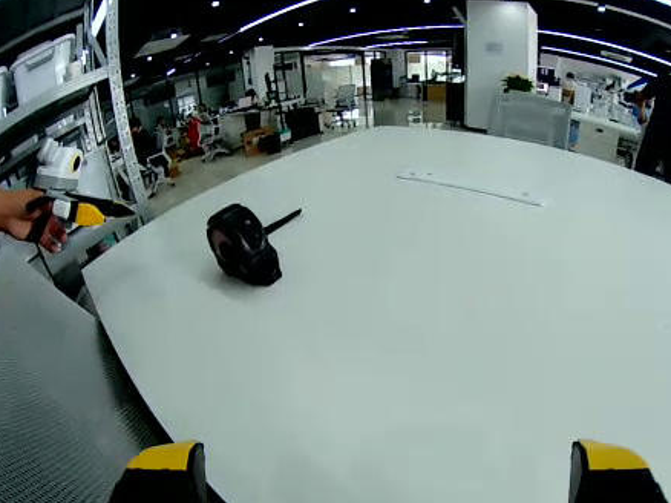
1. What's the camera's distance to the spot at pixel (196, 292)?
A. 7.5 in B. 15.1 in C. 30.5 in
B
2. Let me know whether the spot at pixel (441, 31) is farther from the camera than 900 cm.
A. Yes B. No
B
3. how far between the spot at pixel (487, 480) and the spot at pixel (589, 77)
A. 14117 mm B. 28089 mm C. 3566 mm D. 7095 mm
D
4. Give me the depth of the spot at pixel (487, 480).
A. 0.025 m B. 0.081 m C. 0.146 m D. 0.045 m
C
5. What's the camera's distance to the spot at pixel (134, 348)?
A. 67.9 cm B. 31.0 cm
B
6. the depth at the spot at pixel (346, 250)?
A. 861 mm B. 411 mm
B
